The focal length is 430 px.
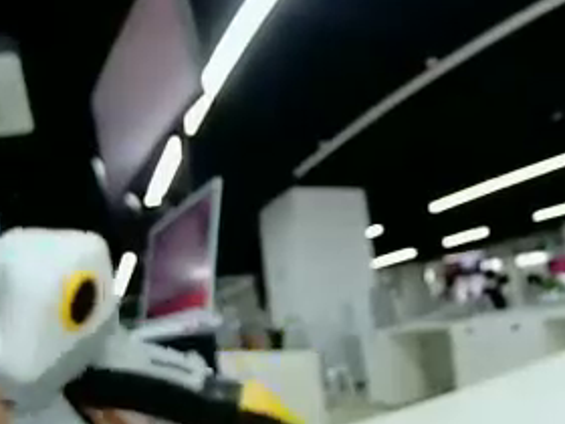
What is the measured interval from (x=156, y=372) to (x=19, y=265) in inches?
3.77

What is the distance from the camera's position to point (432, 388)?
293.1cm

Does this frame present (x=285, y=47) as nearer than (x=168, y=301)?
No

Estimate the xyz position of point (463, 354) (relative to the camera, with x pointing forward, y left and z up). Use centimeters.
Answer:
(251.5, -118.3, -91.2)

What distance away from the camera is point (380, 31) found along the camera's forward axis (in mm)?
2689

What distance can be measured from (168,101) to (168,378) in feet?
1.951

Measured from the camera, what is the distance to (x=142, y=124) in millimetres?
826

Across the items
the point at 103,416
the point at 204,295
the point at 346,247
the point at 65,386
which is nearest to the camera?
the point at 65,386

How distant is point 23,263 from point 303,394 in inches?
76.05

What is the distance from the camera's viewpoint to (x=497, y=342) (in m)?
2.326

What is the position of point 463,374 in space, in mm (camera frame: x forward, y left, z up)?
(2471, -1179, -1041)

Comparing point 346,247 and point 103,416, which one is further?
point 346,247

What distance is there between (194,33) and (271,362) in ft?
5.315

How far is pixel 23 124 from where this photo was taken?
8.502ft

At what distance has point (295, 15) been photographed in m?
2.528

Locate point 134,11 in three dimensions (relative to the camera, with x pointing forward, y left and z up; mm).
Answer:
(832, 332, 452)

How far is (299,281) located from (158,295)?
3.264m

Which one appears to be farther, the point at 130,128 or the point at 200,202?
the point at 130,128

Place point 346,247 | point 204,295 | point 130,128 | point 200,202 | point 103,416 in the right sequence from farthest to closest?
point 346,247 > point 130,128 > point 200,202 > point 204,295 > point 103,416

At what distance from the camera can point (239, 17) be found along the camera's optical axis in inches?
85.87

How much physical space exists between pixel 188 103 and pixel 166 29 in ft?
0.579

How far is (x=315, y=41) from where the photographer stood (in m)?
2.786

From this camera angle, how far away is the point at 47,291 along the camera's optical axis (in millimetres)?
153
